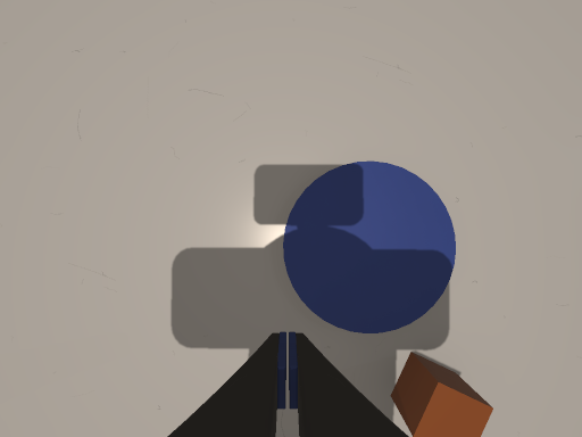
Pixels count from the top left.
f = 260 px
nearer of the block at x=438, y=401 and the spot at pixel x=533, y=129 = block at x=438, y=401
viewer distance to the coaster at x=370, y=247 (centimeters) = 13.8
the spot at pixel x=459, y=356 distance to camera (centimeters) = 14.1
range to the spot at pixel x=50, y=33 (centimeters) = 14.6
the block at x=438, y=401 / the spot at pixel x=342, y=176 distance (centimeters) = 11.3
